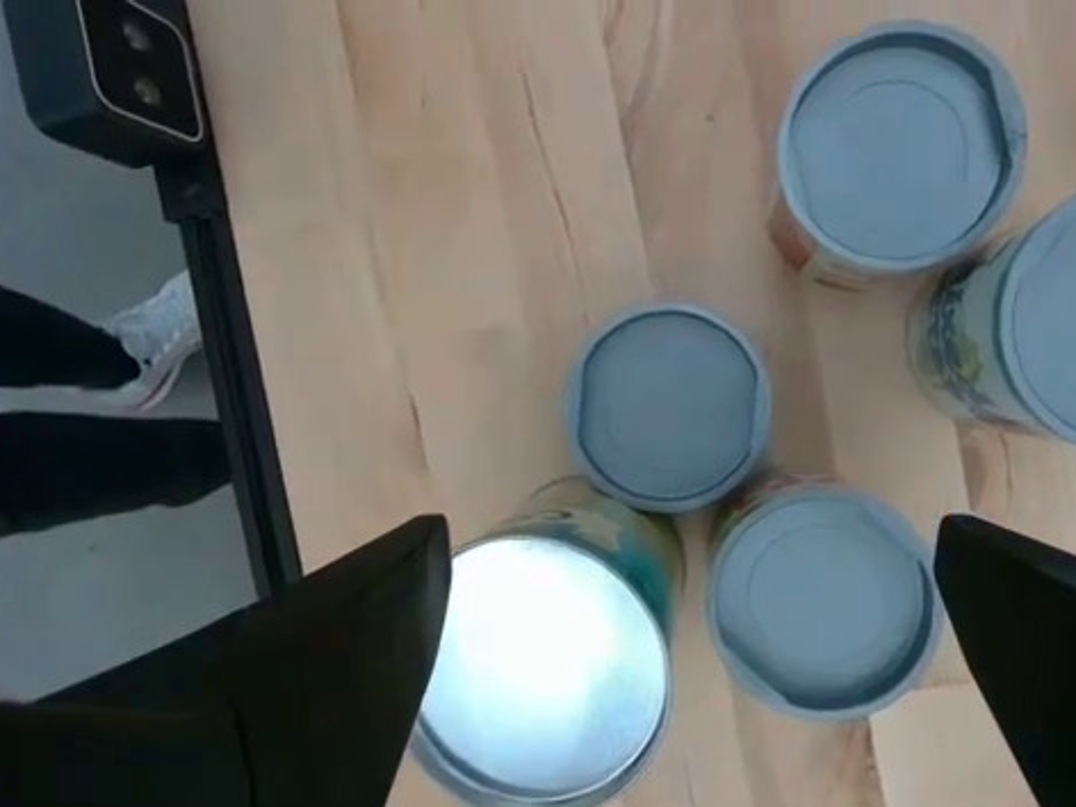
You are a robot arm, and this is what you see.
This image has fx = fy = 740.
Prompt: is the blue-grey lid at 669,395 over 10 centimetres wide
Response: no

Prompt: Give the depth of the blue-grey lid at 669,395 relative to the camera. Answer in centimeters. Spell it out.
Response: twenty-three centimetres

